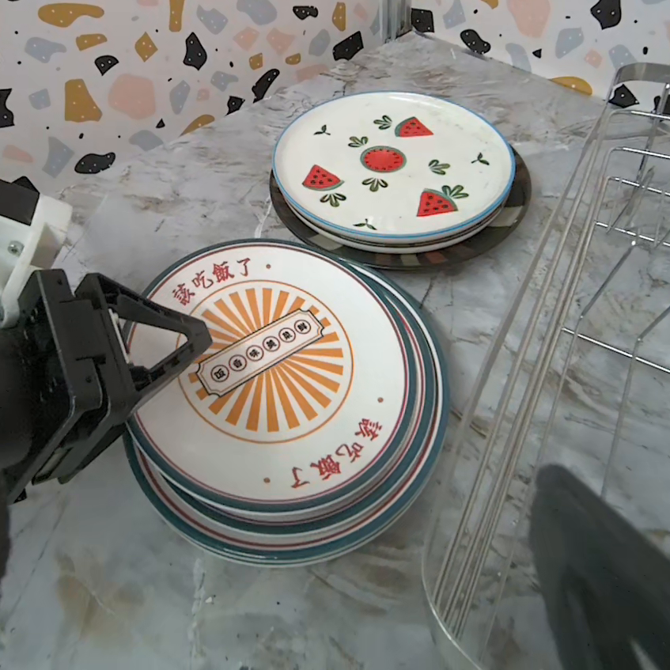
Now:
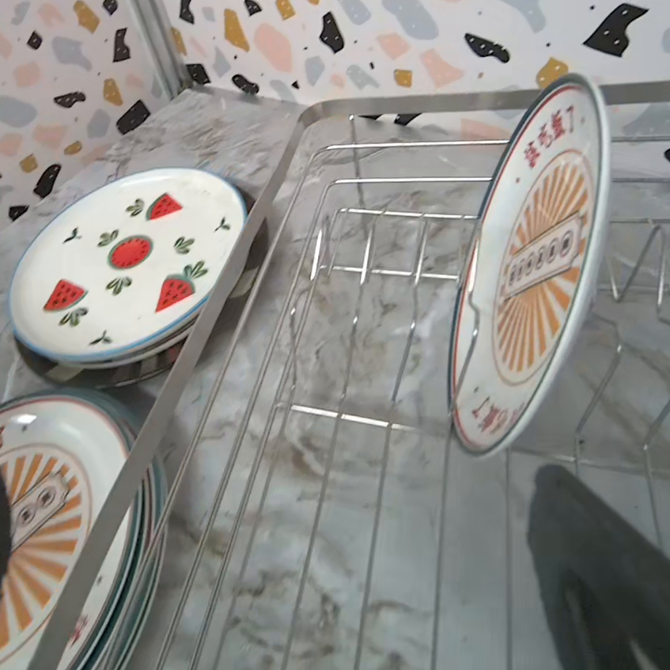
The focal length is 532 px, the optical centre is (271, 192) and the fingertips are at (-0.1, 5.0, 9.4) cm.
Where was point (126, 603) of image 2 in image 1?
[409, 433]
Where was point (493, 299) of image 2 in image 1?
out of view
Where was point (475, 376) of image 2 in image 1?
out of view
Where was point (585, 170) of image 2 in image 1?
out of view
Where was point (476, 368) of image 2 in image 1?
out of view
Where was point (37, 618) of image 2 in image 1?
[322, 412]
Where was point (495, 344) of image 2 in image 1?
out of view
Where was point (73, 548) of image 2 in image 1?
[341, 373]
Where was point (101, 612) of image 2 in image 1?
[391, 429]
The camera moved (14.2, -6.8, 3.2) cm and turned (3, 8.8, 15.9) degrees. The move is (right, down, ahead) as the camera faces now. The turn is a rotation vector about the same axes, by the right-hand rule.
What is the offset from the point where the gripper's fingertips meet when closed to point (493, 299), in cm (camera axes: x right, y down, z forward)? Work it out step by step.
Match in image 1: out of view, so can't triangulate
Depth ≈ 31.7 cm
Right of the camera ≈ 13.3 cm
Down from the camera ≈ 6.0 cm
From the fingertips = (right, down, depth) - fingertips = (13.3, 6.0, 31.7) - (-0.1, 5.0, 9.4) = (13.4, 1.0, 22.3) cm
Is that point where the fingertips would close? no
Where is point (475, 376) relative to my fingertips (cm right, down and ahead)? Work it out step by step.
Match in image 1: out of view, so can't triangulate
Depth ≈ 30.1 cm
Right of the camera ≈ 11.5 cm
Down from the camera ≈ 9.8 cm
From the fingertips = (right, down, depth) - fingertips = (11.5, 9.8, 30.1) - (-0.1, 5.0, 9.4) = (11.6, 4.8, 20.7) cm
Is that point where the fingertips would close? no
